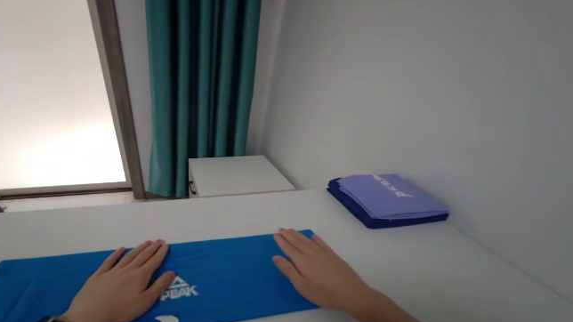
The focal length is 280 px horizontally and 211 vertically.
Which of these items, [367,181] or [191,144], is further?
[191,144]

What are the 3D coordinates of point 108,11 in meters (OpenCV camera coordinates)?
(-0.678, -0.768, 0.980)

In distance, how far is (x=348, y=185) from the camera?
26.55 inches

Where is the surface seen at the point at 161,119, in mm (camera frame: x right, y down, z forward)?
(-582, -259, 1225)

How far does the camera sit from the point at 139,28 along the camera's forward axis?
100.5cm

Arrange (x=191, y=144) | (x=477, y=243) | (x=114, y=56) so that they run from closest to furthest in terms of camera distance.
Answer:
(x=477, y=243) < (x=114, y=56) < (x=191, y=144)

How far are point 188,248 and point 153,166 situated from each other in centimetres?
114.6

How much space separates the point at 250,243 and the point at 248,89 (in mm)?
1018

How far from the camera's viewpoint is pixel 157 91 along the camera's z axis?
1.145 metres

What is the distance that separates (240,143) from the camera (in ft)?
4.737

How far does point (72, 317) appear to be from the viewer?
253 mm

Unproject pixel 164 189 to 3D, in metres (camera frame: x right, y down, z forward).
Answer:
(-0.702, 0.221, 1.503)

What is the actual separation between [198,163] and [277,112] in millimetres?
543

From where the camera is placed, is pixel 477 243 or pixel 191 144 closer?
pixel 477 243

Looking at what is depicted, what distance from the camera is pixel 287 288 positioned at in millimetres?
374

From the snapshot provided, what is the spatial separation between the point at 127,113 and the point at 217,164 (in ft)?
1.865

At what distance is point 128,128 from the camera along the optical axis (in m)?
1.315

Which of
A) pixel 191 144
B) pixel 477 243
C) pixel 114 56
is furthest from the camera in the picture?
pixel 191 144

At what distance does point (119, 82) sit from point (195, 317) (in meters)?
1.263

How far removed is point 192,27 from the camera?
103.4 cm

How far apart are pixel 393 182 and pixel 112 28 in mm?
1241

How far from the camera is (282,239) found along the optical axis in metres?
0.458
